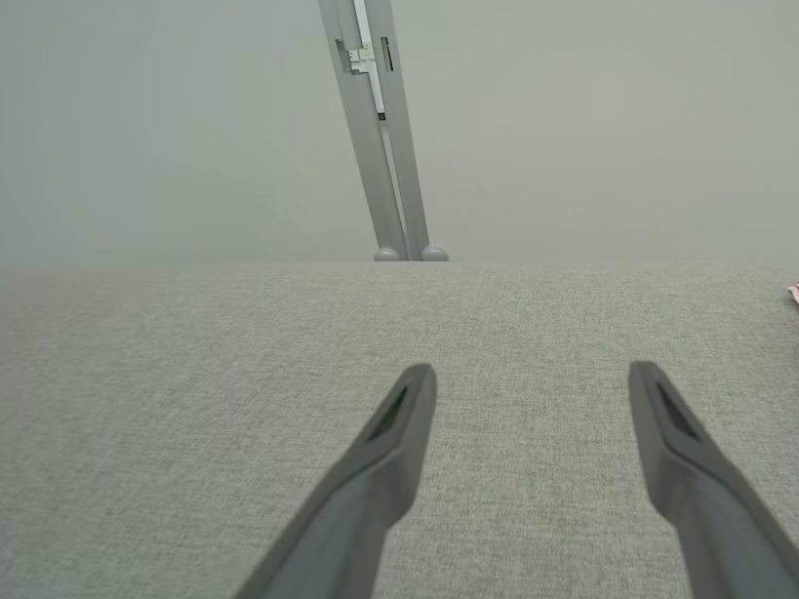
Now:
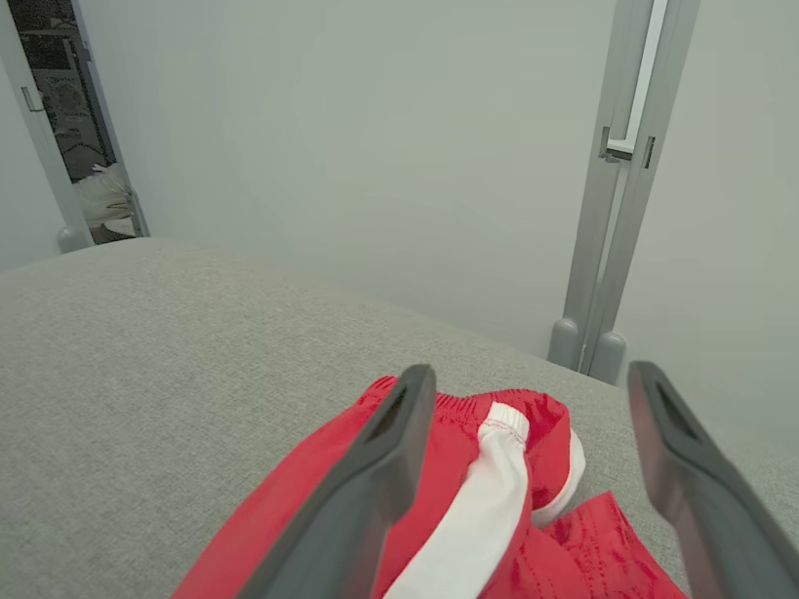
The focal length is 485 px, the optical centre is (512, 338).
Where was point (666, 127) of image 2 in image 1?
[392, 19]
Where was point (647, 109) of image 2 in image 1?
[368, 7]
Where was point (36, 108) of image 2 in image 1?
out of view
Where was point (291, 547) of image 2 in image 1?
on the gripper
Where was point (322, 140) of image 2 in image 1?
[64, 147]
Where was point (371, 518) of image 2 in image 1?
on the gripper
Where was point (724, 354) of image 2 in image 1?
[530, 229]
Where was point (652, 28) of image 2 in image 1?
out of view
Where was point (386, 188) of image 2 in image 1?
[153, 176]
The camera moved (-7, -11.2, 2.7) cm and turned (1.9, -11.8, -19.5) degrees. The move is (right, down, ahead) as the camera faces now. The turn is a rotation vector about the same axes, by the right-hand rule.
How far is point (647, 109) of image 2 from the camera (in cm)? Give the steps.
Same point in image 1: (368, 7)
Lens distortion: small
With the camera's turn undone = (368, 7) rotated by (-1.9, 11.8, 19.5) degrees = (582, 23)
Shift in y = 23 - 109 = -86 px
Pixels from centre = 23 - 338 = -315 px
Depth = (focal length * move down - pixels from centre * move ahead) / shift = (485 * (-11.2) - (-315) * 2.7) / (-86) = (-5432 - (-850.5)) / (-86) = -4581.5 / (-86) = 53.3 cm
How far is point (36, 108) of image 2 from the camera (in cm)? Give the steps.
Same point in image 1: out of view, so can't triangulate
Depth by eye: about 70.4 cm
